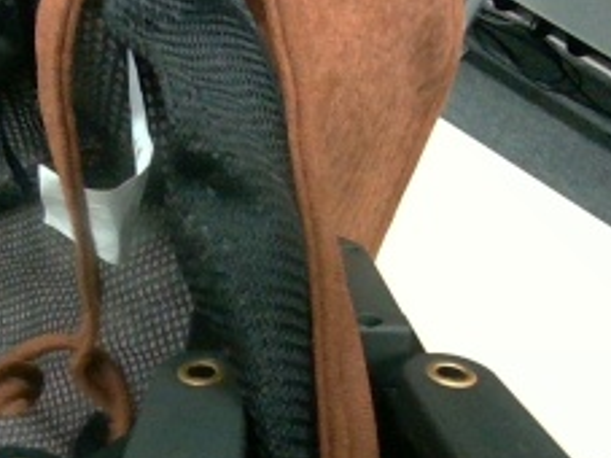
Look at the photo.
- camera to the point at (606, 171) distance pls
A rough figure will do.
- 67 inches.
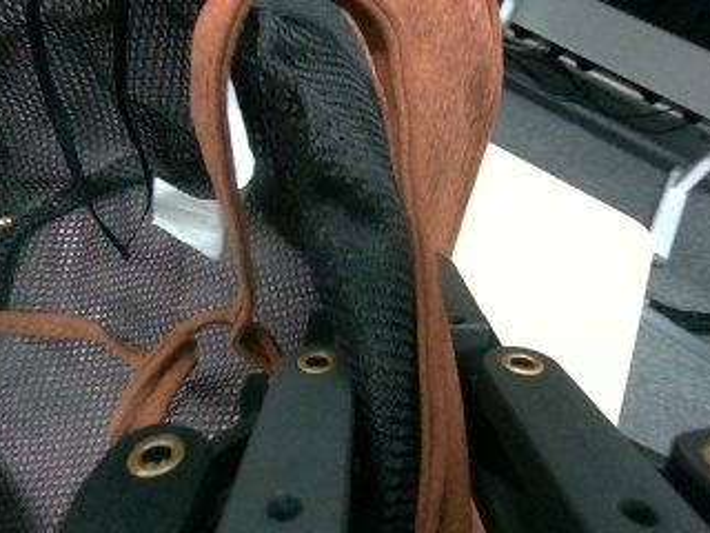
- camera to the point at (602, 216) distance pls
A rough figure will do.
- 18 inches.
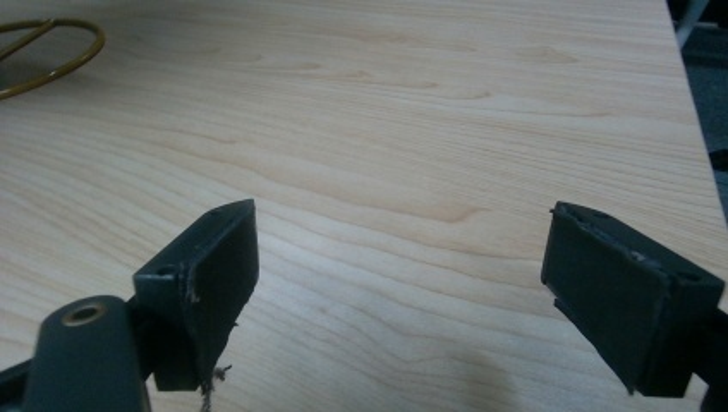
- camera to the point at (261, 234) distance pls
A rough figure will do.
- 6 inches.
